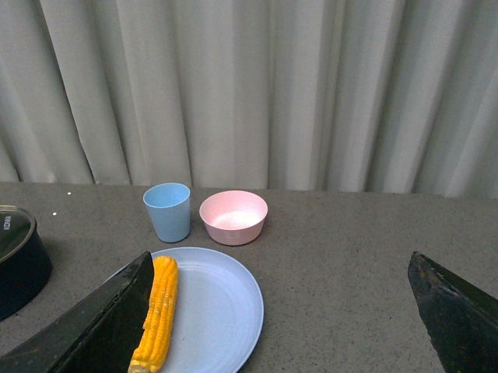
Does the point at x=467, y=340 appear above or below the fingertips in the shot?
In the shot, the point at x=467, y=340 is below the fingertips.
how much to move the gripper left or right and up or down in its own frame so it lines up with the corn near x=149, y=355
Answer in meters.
The gripper should go 0.112m to the left and 0.239m down.
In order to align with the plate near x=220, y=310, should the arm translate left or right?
Easy: left.
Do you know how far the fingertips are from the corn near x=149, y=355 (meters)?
About 0.287m.
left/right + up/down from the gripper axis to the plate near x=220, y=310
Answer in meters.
It's 0.047m to the left and 0.273m down.
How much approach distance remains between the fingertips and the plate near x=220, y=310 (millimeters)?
199mm from the fingertips.
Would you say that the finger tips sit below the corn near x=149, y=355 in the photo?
No.
